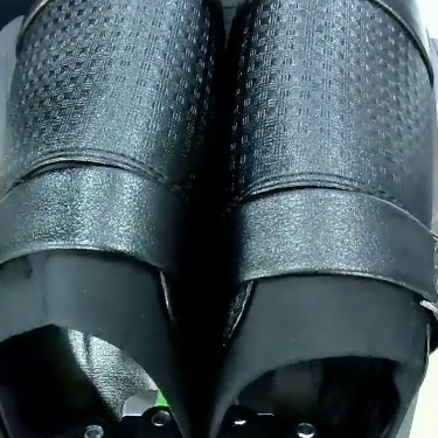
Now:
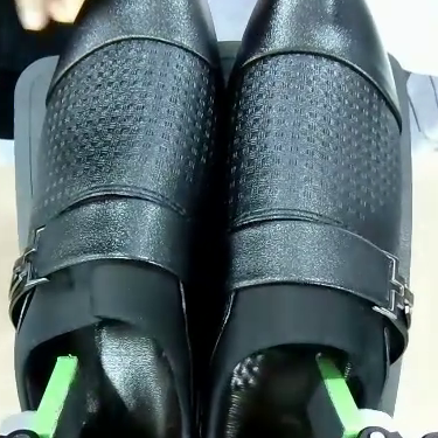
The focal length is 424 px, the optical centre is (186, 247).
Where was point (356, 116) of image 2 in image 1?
[380, 57]
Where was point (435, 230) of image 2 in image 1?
out of view
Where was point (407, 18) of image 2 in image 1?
out of view
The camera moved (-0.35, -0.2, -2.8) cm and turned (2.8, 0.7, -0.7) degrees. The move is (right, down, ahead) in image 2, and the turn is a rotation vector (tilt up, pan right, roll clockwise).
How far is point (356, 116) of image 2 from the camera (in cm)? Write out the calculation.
Match in image 1: (380, 57)
Lens distortion: too large to triangulate
Depth by eye ≈ 13.0 cm
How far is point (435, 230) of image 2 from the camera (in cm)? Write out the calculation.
Match in image 1: out of view, so can't triangulate
Depth by eye ≈ 29.0 cm
